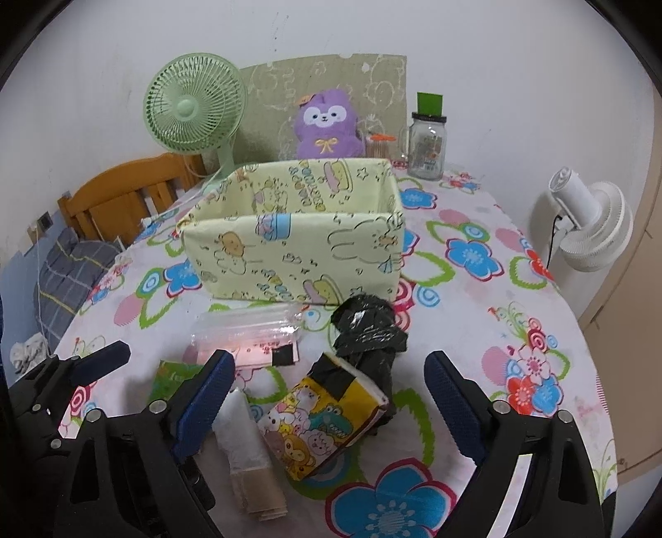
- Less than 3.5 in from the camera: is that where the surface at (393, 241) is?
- nope
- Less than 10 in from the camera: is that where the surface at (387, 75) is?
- nope
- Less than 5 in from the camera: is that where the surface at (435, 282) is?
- nope
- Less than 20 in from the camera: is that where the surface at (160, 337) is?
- yep
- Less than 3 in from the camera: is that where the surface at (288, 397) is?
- nope
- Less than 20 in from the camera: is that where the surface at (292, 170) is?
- yep
